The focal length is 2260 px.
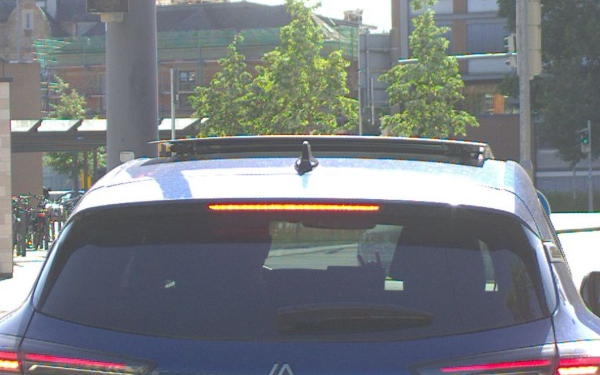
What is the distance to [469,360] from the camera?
4.98m

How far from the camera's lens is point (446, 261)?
523cm

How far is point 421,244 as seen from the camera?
5185 mm

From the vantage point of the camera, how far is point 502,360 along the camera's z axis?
5.00 m

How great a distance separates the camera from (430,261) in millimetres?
5218

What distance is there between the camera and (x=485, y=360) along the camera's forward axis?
498 centimetres

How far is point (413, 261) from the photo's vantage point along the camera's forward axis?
5226 mm
